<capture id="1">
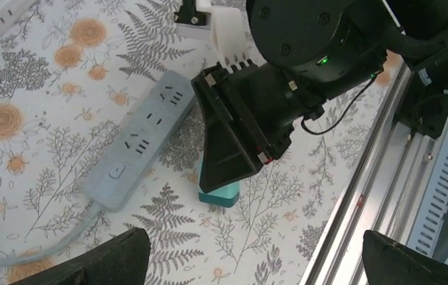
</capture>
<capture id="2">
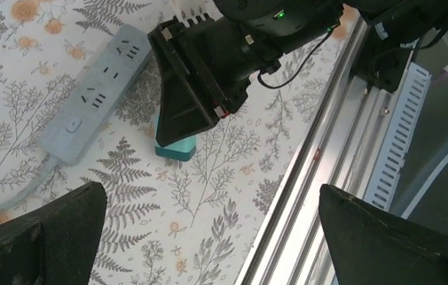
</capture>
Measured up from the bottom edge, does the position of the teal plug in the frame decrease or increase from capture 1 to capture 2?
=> increase
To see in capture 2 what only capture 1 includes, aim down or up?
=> up
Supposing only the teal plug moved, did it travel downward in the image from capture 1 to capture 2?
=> no
